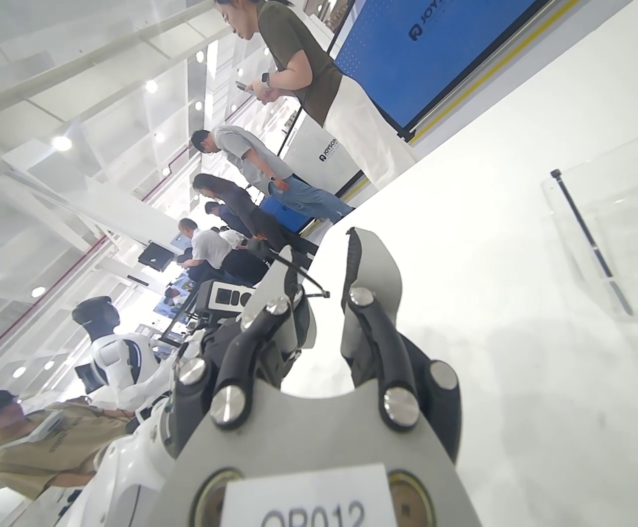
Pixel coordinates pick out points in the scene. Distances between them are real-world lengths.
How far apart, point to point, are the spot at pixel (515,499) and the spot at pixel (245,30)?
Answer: 155 cm
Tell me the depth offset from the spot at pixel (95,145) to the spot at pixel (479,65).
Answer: -140 cm
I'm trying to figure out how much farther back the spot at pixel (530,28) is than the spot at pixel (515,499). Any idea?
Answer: 134 cm
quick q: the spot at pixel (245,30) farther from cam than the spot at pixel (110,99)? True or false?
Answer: False
